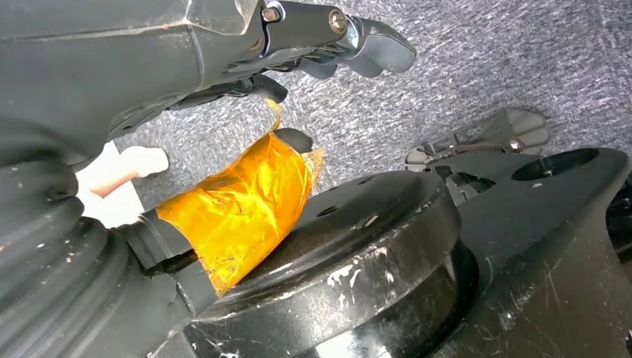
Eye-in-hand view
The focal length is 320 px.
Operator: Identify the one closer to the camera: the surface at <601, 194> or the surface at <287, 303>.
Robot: The surface at <287, 303>.
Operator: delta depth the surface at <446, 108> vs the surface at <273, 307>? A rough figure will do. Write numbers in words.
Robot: Five hundred seventeen millimetres.
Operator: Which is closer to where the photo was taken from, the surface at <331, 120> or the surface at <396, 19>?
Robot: The surface at <396, 19>.
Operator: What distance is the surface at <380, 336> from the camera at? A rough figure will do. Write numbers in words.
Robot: Seventy-two millimetres.
